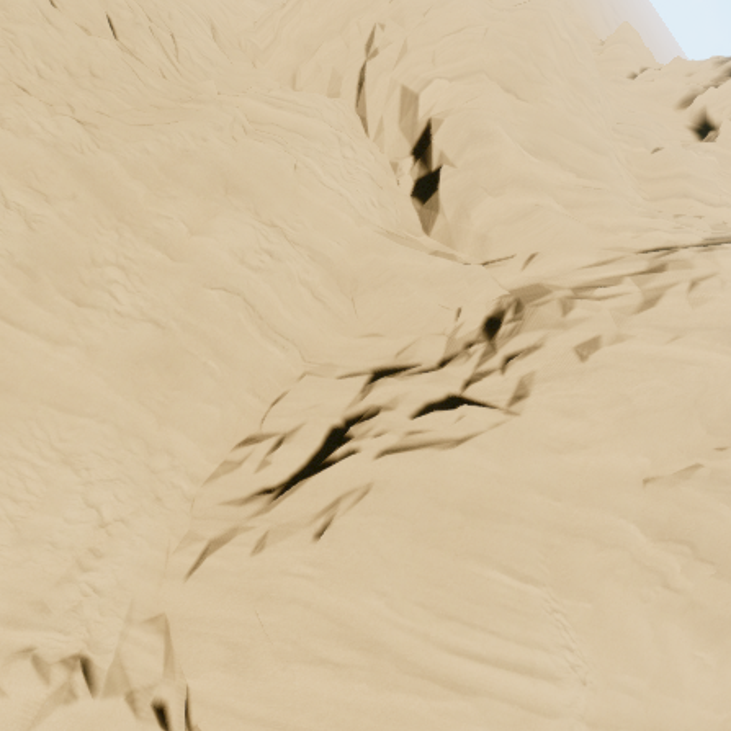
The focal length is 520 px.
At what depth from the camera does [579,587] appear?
11958 millimetres

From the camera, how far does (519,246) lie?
14.9 meters

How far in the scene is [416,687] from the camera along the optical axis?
1047 cm

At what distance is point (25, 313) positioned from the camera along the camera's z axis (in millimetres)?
11062

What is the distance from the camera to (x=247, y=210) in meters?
14.3

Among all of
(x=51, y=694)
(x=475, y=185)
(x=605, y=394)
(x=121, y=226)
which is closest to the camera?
(x=51, y=694)

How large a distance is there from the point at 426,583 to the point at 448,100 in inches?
507

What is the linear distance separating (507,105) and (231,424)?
11849 mm

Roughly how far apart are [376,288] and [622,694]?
11.5 metres

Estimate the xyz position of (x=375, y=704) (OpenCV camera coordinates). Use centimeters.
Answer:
(24, 620, 1044)

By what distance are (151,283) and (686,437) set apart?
1329cm

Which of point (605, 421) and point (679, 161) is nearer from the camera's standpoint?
point (605, 421)

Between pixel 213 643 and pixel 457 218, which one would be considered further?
pixel 457 218

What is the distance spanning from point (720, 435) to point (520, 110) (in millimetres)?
10604

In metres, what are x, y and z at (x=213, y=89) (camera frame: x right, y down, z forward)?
(-4.69, -8.63, 15.81)

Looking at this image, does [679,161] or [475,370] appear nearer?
[475,370]

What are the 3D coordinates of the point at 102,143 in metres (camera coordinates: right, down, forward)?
(-6.18, -5.31, 12.37)

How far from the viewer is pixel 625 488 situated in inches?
479

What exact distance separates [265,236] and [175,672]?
33.3 ft

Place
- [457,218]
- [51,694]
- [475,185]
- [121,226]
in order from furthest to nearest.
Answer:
1. [457,218]
2. [475,185]
3. [121,226]
4. [51,694]

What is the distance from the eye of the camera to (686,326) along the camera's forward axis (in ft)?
36.5

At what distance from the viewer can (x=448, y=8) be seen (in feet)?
51.4

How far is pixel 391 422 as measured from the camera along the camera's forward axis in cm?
1272
